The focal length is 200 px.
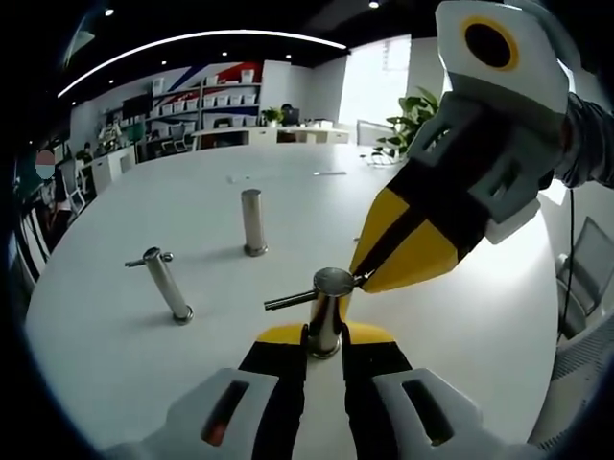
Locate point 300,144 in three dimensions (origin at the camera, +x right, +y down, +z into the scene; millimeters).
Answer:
(-99, -470, 981)

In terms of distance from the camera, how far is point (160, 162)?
1.978ft

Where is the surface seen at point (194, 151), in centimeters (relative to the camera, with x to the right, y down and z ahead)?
(-58.0, -38.3, 75.2)

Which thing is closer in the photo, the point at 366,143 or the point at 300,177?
the point at 300,177

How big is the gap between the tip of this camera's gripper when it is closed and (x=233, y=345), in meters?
0.066

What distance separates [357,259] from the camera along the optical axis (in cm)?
10.4

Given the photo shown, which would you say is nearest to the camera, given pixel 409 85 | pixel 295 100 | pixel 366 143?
pixel 366 143

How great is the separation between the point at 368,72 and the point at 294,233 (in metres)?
4.217

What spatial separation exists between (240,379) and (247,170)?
50.7cm

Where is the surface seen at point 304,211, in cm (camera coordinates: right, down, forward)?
(-2.3, -3.5, 30.3)

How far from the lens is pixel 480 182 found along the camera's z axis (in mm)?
71

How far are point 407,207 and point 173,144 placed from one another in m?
5.093

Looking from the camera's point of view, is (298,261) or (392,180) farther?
(298,261)

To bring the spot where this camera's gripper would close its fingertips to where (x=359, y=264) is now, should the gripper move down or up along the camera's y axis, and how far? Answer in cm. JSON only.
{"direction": "up", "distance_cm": 4.3}

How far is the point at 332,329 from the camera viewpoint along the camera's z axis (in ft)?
0.341

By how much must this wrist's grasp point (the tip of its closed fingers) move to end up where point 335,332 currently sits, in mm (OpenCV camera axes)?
(5, -3, -9)

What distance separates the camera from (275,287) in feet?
0.557

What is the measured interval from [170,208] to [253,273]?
230 millimetres

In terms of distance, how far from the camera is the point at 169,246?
0.639ft

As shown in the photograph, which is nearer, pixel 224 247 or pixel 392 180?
pixel 392 180

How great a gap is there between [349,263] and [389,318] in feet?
0.247

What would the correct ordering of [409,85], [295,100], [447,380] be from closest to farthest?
[447,380], [409,85], [295,100]

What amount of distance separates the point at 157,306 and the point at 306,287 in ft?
0.453

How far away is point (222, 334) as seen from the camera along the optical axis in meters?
0.122

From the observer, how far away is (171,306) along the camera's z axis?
11.1 centimetres

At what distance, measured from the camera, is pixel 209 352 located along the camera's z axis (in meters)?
0.108

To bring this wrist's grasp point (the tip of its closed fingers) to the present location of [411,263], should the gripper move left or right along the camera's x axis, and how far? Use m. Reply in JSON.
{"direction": "right", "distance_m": 0.036}
